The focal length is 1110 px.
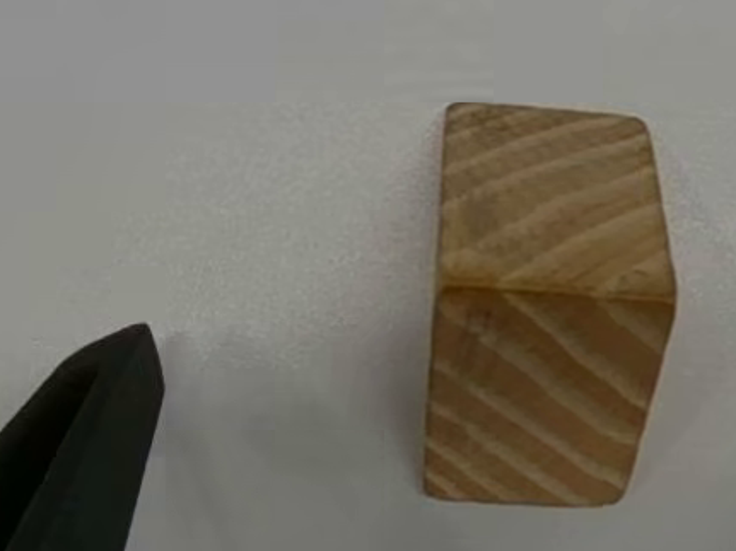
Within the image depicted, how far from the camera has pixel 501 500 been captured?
5.17 inches

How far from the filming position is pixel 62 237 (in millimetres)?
138

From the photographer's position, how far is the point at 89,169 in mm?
139

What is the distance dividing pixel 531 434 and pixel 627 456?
0.012 meters

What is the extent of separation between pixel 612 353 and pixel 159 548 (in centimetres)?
6.0

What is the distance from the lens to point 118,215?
13.8cm

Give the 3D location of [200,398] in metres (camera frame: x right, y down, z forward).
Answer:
(-0.020, 0.015, 0.135)

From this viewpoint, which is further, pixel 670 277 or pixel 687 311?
pixel 687 311

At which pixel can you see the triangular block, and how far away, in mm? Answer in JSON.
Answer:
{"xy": [547, 304], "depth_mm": 110}

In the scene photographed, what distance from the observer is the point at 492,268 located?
11.0 centimetres

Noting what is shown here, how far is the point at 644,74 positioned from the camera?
0.136 metres

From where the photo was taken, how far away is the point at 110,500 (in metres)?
0.106

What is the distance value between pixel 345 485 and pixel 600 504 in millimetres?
31

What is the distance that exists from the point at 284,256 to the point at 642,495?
0.053m

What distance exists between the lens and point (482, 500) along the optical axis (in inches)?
5.19

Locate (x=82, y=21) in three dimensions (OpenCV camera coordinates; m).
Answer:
(-0.033, -0.030, 0.140)
